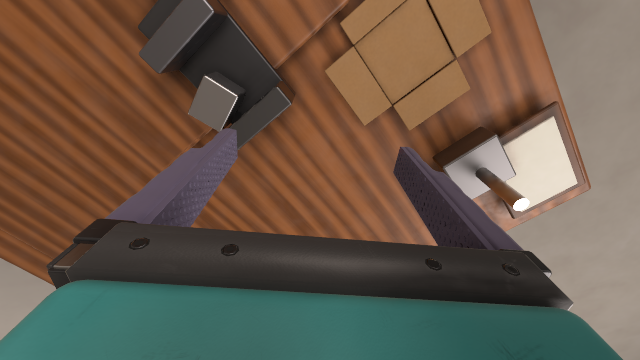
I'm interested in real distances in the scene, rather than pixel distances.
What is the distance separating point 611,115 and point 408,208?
151.9 centimetres

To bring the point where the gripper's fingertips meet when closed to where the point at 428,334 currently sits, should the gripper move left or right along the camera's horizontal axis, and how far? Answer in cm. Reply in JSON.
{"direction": "right", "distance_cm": 2.4}

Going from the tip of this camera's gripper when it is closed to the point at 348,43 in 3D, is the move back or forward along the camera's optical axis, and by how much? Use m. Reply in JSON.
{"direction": "forward", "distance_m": 0.275}

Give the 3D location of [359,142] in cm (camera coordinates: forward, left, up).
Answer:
(57.6, -8.9, 8.4)

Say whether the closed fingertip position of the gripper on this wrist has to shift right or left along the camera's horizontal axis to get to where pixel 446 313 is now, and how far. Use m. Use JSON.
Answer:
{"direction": "right", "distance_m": 0.031}

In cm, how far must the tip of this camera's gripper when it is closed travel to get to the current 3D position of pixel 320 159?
38.9

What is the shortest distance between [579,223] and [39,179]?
8.548 feet

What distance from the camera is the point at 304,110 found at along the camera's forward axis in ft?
1.77

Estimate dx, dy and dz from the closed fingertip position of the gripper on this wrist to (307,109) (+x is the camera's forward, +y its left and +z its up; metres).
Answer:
(0.333, 0.025, 0.126)

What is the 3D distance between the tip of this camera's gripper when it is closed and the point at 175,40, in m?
0.34

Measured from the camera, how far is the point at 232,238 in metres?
0.07

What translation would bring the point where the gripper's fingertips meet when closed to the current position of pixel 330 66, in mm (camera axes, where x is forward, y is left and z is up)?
(285, -21, 195)

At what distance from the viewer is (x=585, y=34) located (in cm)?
116.2

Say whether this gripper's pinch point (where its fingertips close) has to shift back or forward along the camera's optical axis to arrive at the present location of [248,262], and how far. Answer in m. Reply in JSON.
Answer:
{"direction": "back", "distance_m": 0.139}

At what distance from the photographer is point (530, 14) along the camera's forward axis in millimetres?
463

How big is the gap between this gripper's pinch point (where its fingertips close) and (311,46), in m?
0.36

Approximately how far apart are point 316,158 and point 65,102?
1.694ft

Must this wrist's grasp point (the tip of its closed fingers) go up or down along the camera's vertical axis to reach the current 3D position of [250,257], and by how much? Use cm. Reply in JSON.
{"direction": "down", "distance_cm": 4.4}

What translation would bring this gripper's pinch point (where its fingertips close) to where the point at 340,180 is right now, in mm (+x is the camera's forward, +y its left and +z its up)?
(415, -51, -24)

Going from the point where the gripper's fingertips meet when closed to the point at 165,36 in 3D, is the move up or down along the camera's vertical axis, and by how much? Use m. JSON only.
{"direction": "up", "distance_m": 0.194}
